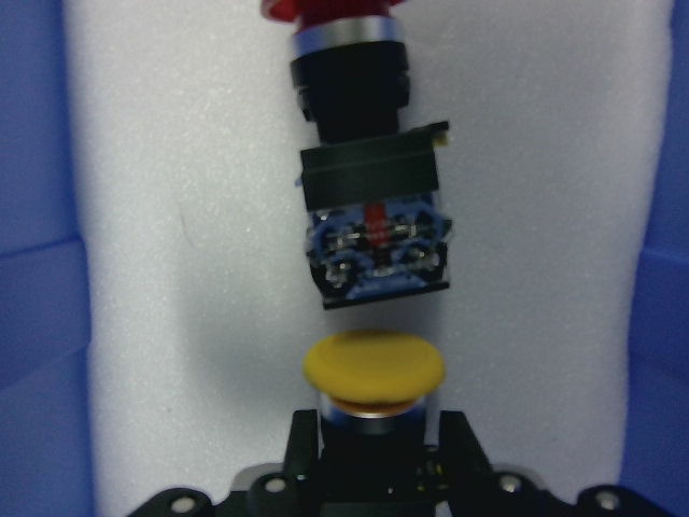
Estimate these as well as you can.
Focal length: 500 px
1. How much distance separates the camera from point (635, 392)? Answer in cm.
15.7 centimetres or so.
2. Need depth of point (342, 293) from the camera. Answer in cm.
12.4 centimetres from the camera.
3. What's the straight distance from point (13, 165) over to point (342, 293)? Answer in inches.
The distance is about 3.4 inches.
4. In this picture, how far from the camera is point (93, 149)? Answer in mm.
It's about 146 millimetres away.
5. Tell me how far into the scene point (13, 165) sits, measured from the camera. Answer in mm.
Close to 123 millimetres.
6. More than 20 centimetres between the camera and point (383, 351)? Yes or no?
no
